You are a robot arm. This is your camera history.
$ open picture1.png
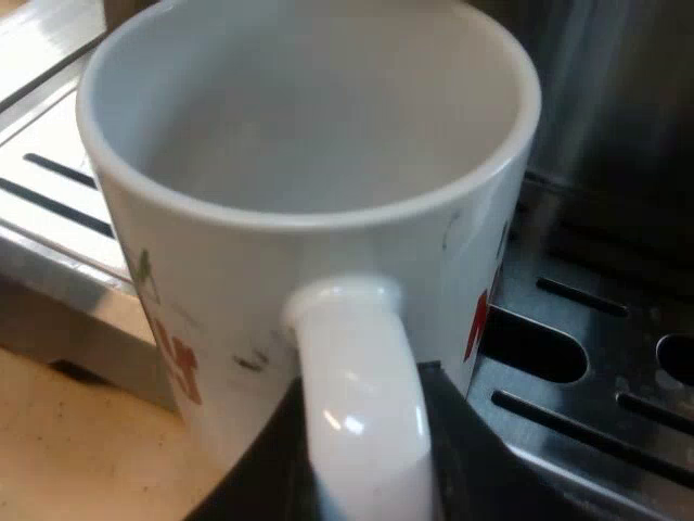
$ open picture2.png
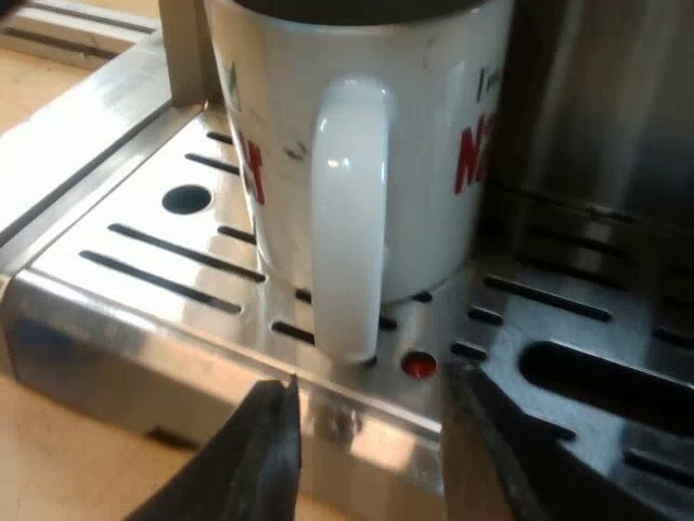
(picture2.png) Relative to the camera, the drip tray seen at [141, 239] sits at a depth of 9.9 inches.
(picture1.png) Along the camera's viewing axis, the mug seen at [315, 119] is 6.6 inches out.
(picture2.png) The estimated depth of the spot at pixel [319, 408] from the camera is 7.9 inches.
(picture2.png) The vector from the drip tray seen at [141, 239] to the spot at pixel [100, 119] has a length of 3.9 inches.
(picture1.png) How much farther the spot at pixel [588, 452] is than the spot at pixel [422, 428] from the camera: 4.0 inches.
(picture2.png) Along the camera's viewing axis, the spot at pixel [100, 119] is 12.5 inches out.
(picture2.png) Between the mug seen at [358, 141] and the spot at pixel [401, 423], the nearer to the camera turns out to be the mug seen at [358, 141].
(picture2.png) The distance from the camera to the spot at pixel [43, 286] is 9.2 inches.
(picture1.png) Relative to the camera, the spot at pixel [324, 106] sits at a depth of 6.5 inches.
